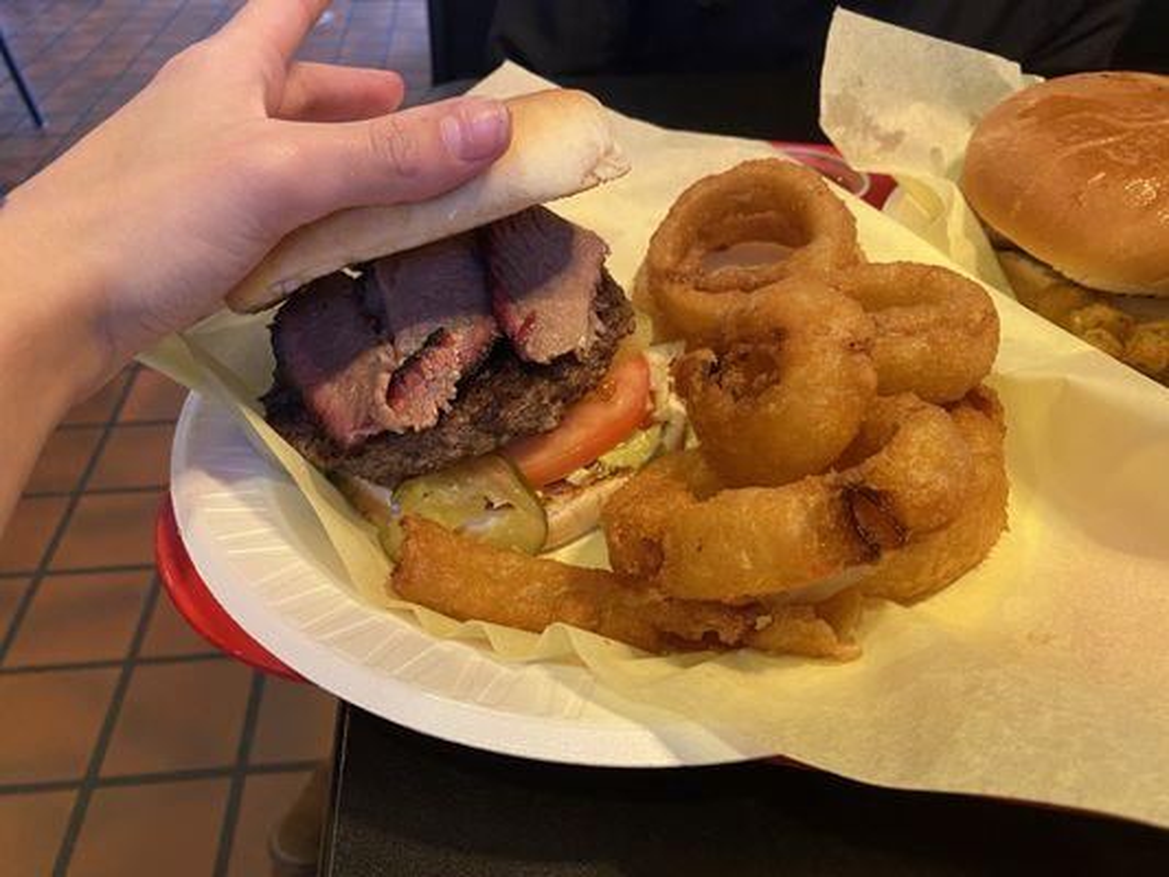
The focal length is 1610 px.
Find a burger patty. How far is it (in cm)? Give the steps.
Position in the image: (474, 404)
Edges: (303, 452), (632, 329)
Size in pixels = √((632 − 303)² + (452 − 329)²) = 351 px
Real size ≈ 10.2 cm
Distance from the camera = focal length × real size / size in pixels = 1610 × 10.2 / 351 = 46.8 cm
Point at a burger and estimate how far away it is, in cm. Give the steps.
Position in the image: (470, 345)
Edges: (387, 547), (580, 95)
Size in pixels = √((580 − 387)² + (547 − 95)²) = 491 px
Real size ≈ 14.2 cm
Distance from the camera = focal length × real size / size in pixels = 1610 × 14.2 / 491 = 46.6 cm
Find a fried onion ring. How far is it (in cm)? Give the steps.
Position in the image: (599, 601)
Edges: (398, 566), (854, 645)
Size in pixels = √((854 − 398)² + (645 − 566)²) = 463 px
Real size ≈ 12.2 cm
Distance from the camera = focal length × real size / size in pixels = 1610 × 12.2 / 463 = 42.4 cm
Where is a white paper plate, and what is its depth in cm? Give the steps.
Position in the image: (382, 641)
Edges: (172, 496), (764, 755)
Size in pixels = √((764 − 172)² + (755 − 496)²) = 646 px
Real size ≈ 16.4 cm
Distance from the camera = focal length × real size / size in pixels = 1610 × 16.4 / 646 = 40.9 cm
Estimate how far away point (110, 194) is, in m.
0.420
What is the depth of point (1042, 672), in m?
0.392
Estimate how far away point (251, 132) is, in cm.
41.8
